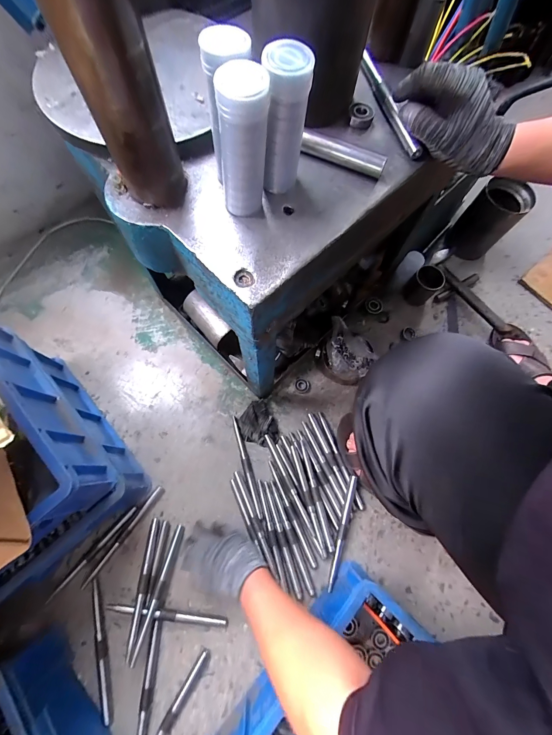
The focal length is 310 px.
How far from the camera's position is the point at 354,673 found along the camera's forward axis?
328mm

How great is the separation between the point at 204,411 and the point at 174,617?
38.2 centimetres

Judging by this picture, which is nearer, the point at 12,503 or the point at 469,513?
the point at 469,513

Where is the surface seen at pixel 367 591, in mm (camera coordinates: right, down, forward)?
(144, 353, 505)

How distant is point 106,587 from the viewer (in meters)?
0.616

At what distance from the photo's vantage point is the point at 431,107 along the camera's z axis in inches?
13.39

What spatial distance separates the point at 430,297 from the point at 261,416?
541mm

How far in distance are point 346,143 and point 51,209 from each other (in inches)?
34.08

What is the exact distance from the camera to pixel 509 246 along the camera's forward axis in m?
0.862

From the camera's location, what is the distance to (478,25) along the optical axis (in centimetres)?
48.5

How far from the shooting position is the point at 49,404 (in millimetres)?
538

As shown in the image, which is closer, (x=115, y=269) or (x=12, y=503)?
(x=12, y=503)

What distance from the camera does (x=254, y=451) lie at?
700 millimetres

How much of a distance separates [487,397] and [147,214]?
378 mm

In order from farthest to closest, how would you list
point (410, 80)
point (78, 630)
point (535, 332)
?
1. point (535, 332)
2. point (78, 630)
3. point (410, 80)

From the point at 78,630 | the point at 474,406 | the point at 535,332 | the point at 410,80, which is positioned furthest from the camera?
the point at 535,332

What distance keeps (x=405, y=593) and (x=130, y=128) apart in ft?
2.759

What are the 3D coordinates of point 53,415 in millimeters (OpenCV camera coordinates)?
(-372, 79, 528)

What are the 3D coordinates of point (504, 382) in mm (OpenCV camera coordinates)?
(186, 11, 255)

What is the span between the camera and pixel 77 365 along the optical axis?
0.747 metres

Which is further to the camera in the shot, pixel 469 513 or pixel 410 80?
pixel 410 80

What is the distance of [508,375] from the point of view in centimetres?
25.7

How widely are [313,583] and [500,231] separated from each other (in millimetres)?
921
